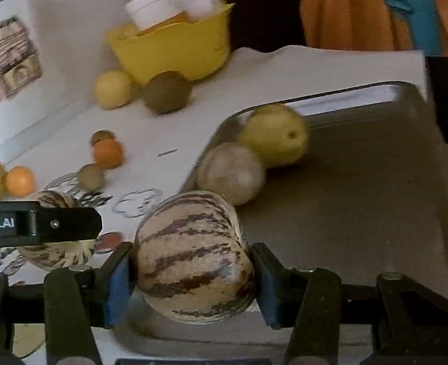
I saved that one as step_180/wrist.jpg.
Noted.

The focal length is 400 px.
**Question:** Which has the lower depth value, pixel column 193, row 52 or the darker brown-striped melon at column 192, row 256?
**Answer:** darker brown-striped melon at column 192, row 256

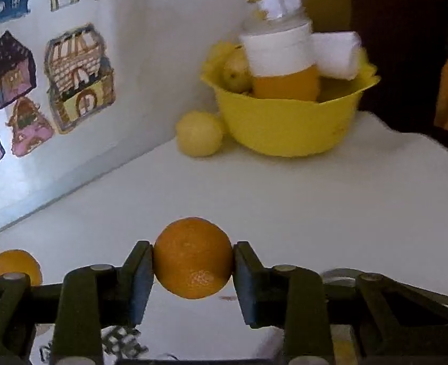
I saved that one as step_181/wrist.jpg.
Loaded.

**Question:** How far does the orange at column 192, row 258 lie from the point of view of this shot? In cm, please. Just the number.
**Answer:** 13

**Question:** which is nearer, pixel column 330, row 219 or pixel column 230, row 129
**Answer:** pixel column 330, row 219

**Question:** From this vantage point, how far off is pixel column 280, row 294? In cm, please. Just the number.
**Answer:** 10

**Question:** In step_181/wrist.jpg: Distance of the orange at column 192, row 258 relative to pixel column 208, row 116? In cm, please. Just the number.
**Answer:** 35

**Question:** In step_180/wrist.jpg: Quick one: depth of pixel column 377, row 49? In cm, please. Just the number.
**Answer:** 77

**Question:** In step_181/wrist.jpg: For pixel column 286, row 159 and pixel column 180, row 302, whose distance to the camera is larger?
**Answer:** pixel column 286, row 159

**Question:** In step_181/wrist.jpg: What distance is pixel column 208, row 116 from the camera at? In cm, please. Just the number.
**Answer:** 47

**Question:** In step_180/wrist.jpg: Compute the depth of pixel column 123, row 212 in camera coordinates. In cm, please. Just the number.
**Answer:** 32

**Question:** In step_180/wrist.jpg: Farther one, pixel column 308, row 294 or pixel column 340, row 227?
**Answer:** pixel column 340, row 227

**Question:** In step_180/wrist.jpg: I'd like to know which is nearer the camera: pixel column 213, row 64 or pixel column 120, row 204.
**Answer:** pixel column 120, row 204

